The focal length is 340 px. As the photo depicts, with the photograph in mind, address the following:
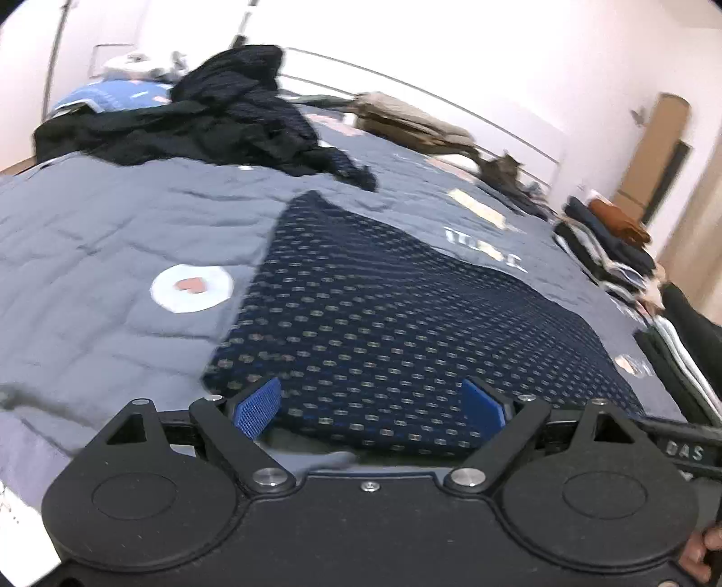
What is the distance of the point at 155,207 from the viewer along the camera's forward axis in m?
0.33

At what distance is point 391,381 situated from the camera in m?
0.23

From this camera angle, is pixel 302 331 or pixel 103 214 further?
pixel 103 214

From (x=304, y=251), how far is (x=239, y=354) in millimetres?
133

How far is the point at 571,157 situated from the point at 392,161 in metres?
1.50

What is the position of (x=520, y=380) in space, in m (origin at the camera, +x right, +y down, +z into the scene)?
(0.135, 0.074, 0.277)

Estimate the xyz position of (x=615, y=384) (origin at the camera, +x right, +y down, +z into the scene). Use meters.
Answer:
(0.300, 0.106, 0.323)

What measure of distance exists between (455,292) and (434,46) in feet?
5.75

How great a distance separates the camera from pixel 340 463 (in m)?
0.18

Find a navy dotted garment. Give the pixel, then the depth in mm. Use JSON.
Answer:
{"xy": [406, 325], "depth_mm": 269}

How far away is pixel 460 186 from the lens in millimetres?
1152

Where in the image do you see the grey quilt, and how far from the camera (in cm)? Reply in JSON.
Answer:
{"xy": [113, 235], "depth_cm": 26.2}

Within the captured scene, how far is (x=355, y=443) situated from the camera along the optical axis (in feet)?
0.61

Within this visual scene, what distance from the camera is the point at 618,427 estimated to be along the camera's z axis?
7.1 centimetres

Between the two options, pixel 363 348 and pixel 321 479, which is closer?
pixel 321 479

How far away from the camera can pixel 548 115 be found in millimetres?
1618

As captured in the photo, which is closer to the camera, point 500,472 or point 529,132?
point 500,472

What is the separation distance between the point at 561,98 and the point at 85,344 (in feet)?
7.59

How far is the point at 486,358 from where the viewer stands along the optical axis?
0.915 feet
